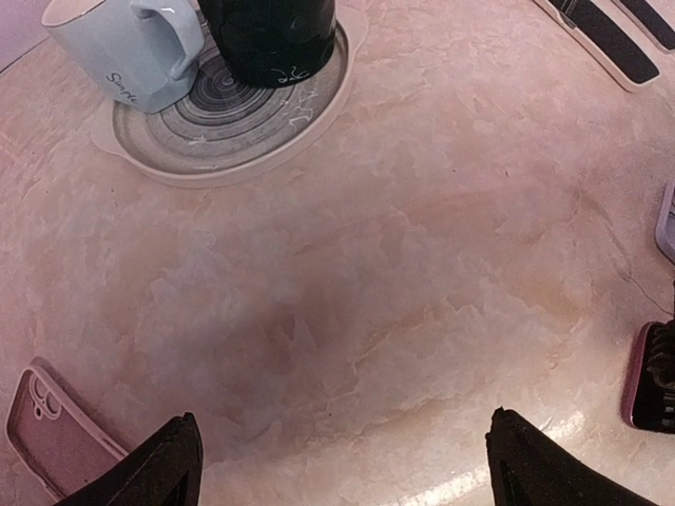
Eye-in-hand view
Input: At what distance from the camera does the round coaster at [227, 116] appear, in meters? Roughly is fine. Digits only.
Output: 0.24
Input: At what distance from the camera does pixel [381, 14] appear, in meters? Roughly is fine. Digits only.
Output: 0.28
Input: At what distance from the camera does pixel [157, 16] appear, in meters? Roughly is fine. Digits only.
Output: 0.17
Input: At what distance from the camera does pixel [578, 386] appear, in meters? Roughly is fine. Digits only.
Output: 0.18
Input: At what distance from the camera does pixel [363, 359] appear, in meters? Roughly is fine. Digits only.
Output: 0.20
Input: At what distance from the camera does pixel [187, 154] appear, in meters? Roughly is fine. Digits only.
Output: 0.23
